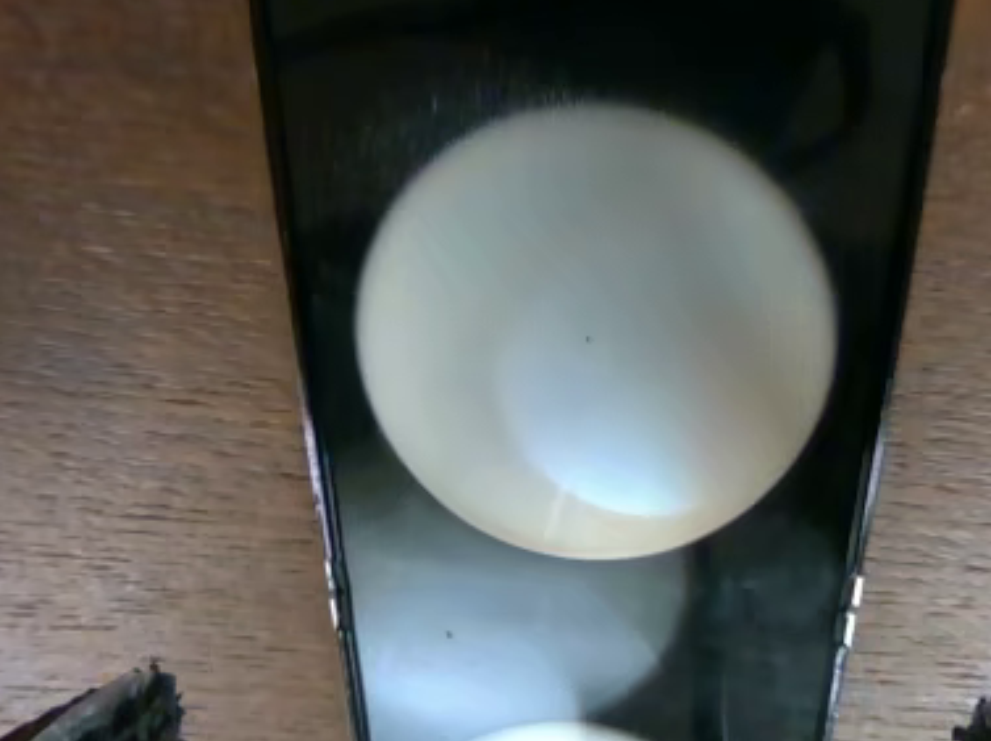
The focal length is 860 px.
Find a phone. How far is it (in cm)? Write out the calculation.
Position in the image: (542, 666)
Endpoints: (308, 430), (881, 430)
Apparent size = 881 - 308 = 573 px
Real size ≈ 7.3 cm
Distance = focal length × real size / apparent size = 860 × 7.3 / 573 = 11.0 cm
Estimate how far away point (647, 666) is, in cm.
12.1
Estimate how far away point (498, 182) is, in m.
0.095
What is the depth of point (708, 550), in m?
0.113
